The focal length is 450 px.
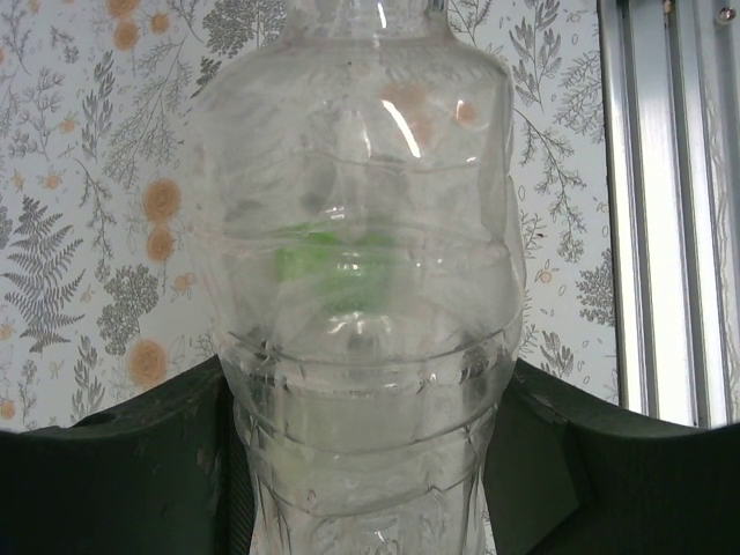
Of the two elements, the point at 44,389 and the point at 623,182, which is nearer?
the point at 623,182

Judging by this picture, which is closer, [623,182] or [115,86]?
[623,182]

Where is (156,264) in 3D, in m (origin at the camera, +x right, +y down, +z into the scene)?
(-0.189, -0.013, 0.407)

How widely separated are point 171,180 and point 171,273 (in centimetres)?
8.5

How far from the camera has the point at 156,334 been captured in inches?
15.76

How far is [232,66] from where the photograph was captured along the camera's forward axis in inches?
15.54

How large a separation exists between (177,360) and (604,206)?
0.36 meters

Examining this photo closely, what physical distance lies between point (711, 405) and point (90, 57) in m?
0.61

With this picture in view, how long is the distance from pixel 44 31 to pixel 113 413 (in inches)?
22.14

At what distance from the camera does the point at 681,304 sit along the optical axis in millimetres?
304

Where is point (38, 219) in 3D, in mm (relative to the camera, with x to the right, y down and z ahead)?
(-325, -59, 445)

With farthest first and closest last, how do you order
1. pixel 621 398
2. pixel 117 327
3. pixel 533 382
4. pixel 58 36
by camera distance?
1. pixel 58 36
2. pixel 117 327
3. pixel 621 398
4. pixel 533 382

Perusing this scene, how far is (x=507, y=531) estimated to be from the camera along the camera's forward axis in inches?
3.93

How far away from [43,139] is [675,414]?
0.60m

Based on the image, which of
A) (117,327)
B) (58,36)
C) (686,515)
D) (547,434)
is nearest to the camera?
(686,515)

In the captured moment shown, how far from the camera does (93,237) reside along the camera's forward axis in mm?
427

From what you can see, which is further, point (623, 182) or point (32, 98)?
point (32, 98)

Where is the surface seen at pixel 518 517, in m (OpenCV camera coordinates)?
(0.031, 0.049, 0.092)

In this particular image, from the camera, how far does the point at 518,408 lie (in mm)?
90

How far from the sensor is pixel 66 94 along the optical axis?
451mm

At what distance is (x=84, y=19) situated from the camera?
454mm

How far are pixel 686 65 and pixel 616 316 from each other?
0.18 meters

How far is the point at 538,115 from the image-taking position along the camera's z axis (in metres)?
0.34
